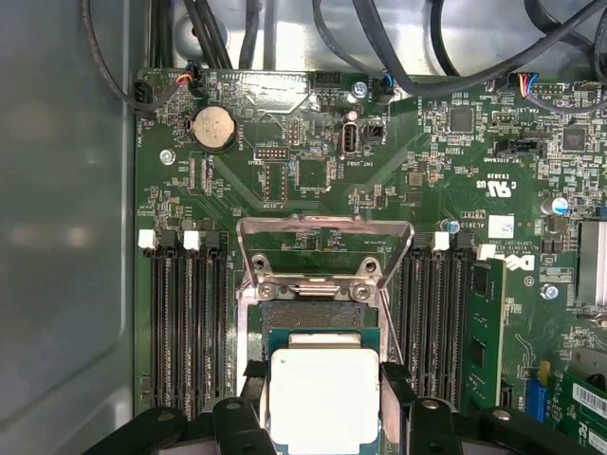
the open socket at x=318, y=318 camera range:
178 millimetres
the cpu at x=323, y=402 camera range:
141 millimetres
point x=101, y=340 camera range:
165 millimetres
